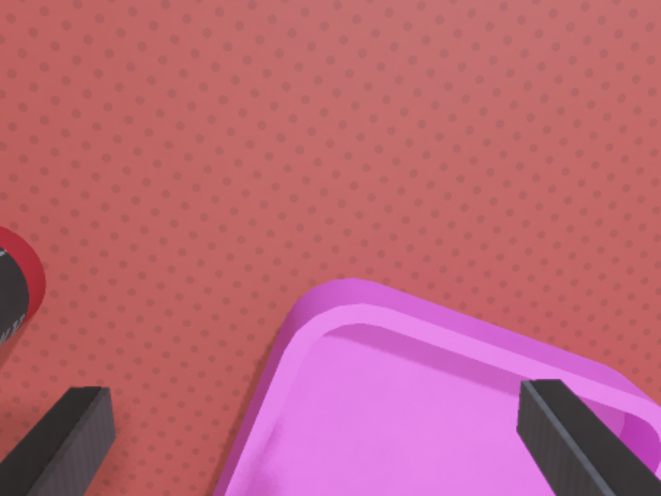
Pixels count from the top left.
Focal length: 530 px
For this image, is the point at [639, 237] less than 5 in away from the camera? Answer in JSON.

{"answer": false}

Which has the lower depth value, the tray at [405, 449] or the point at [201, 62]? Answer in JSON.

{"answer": "point at [201, 62]"}

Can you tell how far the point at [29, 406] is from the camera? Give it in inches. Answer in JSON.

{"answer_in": 9.0}

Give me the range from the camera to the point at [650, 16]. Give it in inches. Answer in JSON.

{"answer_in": 8.1}

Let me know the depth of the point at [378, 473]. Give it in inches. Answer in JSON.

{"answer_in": 9.8}

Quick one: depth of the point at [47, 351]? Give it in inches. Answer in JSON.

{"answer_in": 8.7}

